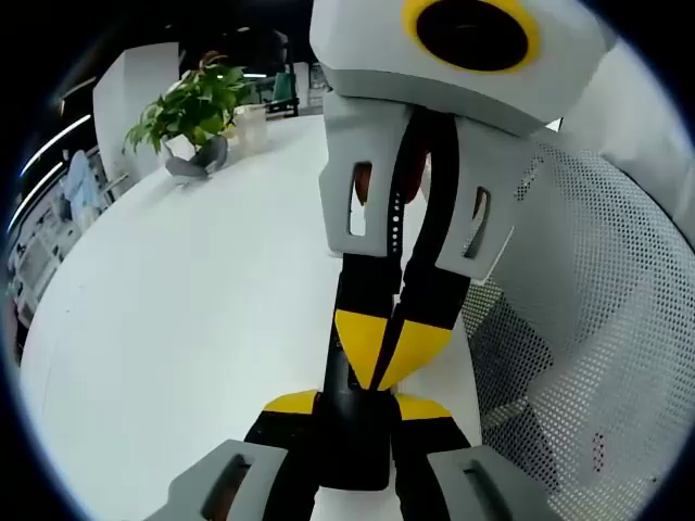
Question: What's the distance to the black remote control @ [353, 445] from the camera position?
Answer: roughly 9.0 centimetres

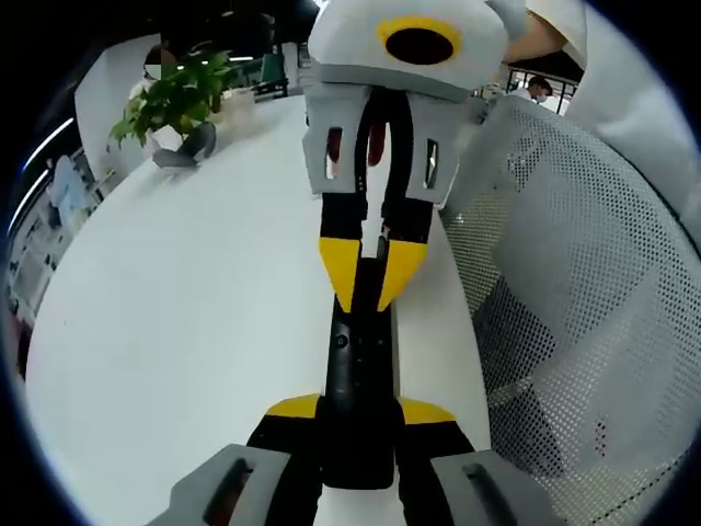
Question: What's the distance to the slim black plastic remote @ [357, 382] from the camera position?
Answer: roughly 11.6 centimetres

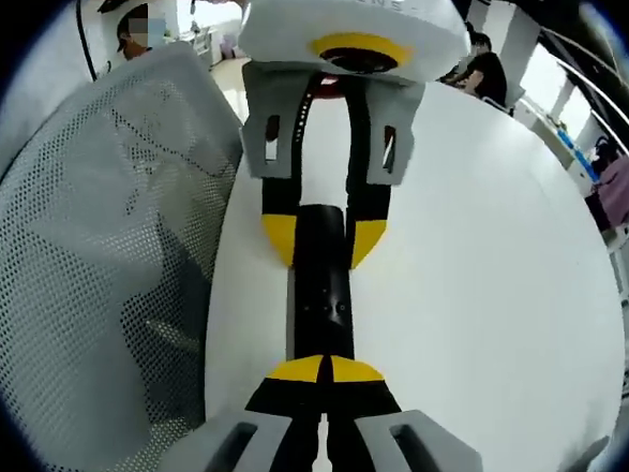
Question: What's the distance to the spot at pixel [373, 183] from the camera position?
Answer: roughly 12.7 centimetres

